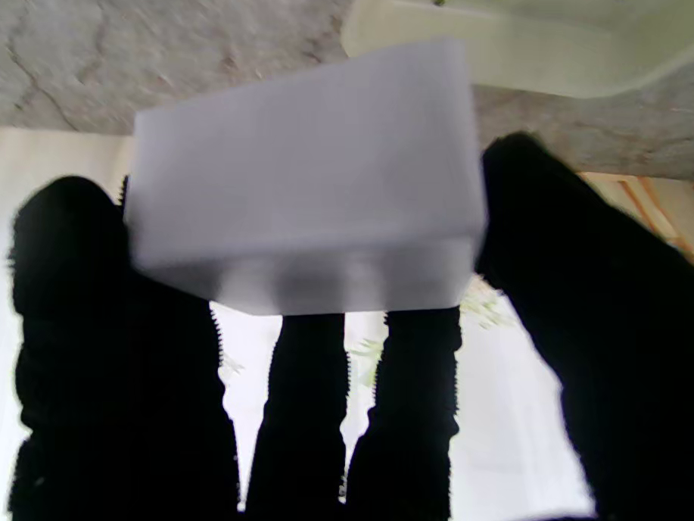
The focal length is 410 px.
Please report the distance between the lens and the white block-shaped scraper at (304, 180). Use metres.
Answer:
About 0.069 m from the camera.
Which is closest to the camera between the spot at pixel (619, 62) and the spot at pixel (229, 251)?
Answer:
Going with the spot at pixel (229, 251).
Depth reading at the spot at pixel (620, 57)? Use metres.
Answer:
Somewhere near 0.323 m.
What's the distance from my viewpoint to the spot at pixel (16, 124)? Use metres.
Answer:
It's about 0.430 m away.
